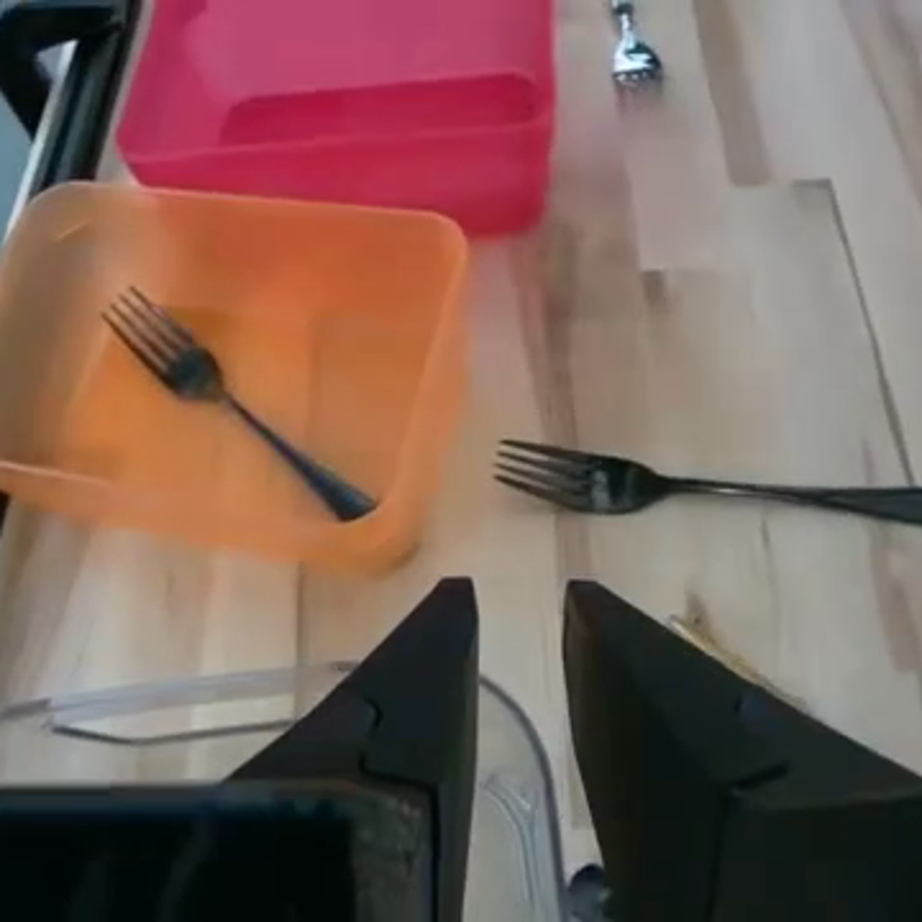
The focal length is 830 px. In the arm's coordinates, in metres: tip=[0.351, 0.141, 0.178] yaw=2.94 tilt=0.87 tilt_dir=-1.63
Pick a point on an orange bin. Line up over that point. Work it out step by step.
Orange bin: at (3, 421)
Spot straight below the gripper: (576, 800)
Gap right in the picture ≈ -0.211 m
Gap up in the picture ≈ 0.140 m
Picture right, in the arm's axes = (cos(yaw), sin(yaw)) = (cos(2.94), sin(2.94)) = (-0.980, 0.200)
Picture up, in the arm's axes = (-sin(yaw), cos(yaw)) = (-0.200, -0.980)
Move = gap right × picture right + gap up × picture up = -0.211 × (-0.980, 0.200) + 0.140 × (-0.200, -0.980) = (0.179, -0.179) m
Goal = tip + move = (0.351, 0.141) + (0.179, -0.179) = (0.530, -0.038) m
Length of the move = √(0.179² + (-0.179)²) = 0.253 m
Lined up before the move (within 0.02 m)? 0.253 ≥ 0.02, so no
